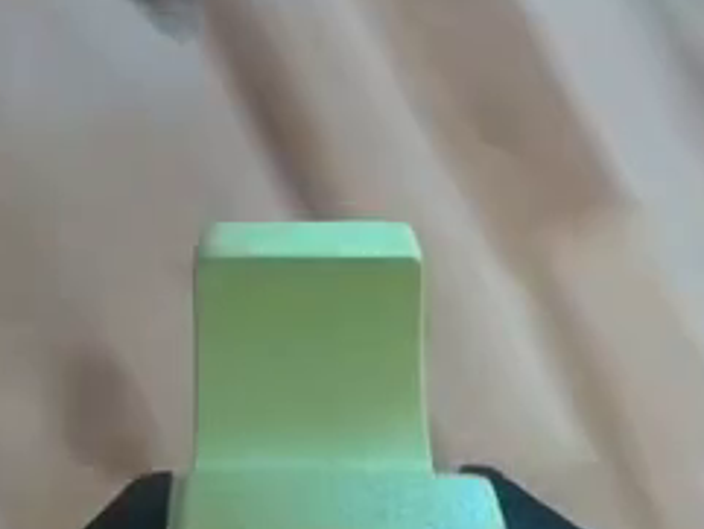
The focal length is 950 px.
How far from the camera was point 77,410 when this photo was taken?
21.5cm

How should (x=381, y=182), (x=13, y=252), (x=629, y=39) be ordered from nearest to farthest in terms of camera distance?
(x=13, y=252) < (x=381, y=182) < (x=629, y=39)

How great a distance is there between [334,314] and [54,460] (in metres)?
0.135

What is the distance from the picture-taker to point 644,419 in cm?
25.8

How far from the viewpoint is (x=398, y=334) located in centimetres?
10.1

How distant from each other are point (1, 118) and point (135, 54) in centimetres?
3.8

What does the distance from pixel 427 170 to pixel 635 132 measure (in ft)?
0.205

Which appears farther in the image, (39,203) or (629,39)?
(629,39)

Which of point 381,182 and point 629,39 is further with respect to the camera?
point 629,39

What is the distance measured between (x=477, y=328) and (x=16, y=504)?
0.403 ft

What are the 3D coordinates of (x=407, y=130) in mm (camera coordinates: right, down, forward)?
(13, -35, 258)

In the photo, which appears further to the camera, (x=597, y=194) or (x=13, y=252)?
(x=597, y=194)

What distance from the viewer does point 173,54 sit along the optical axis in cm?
24.4

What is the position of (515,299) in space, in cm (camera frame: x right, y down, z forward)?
(4.1, 1.0, 25.5)

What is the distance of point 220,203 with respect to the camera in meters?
0.238

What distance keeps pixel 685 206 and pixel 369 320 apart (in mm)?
198

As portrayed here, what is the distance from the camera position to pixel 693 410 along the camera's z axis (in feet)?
0.862

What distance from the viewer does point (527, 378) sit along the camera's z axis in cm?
25.1

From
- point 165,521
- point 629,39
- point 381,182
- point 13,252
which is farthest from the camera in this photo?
point 629,39

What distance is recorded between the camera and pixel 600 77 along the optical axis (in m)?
0.280

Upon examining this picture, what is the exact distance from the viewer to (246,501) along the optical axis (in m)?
0.085

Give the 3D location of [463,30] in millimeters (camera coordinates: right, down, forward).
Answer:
(29, -63, 271)

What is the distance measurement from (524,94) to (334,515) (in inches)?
8.05
